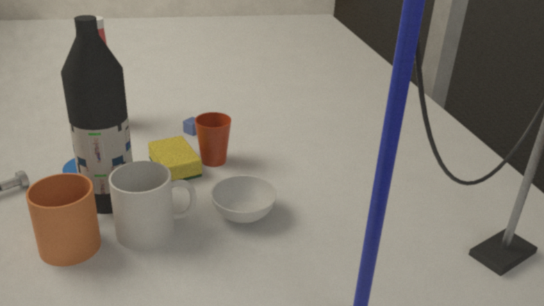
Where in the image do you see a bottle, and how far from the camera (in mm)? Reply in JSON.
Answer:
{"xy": [96, 109], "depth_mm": 765}

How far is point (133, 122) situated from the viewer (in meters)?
1.142

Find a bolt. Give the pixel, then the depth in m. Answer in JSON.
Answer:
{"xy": [3, 186], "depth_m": 0.882}

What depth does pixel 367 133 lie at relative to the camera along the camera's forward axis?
1147mm

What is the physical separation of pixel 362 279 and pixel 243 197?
359 millimetres

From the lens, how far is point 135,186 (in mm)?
825

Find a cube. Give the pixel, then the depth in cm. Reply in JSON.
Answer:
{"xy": [190, 126], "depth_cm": 109.1}

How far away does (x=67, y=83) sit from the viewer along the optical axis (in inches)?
29.57

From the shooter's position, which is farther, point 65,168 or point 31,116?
point 31,116

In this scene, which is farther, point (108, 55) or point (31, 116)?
point (31, 116)

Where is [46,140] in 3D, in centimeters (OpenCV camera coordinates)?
(-45.3, -2.5, 105.8)

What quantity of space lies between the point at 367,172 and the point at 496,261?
30.1 centimetres

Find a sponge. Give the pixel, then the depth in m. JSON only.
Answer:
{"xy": [176, 157], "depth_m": 0.953}

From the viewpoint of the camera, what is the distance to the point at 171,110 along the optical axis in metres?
1.204

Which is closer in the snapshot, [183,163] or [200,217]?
[200,217]

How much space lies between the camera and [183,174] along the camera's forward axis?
37.18 inches

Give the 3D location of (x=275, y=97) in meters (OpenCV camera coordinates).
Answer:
(0.009, -0.137, 1.290)

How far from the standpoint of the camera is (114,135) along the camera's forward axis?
2.624 ft

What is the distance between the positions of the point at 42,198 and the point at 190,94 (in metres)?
0.572

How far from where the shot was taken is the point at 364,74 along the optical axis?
145.2cm

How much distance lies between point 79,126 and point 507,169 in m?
0.804
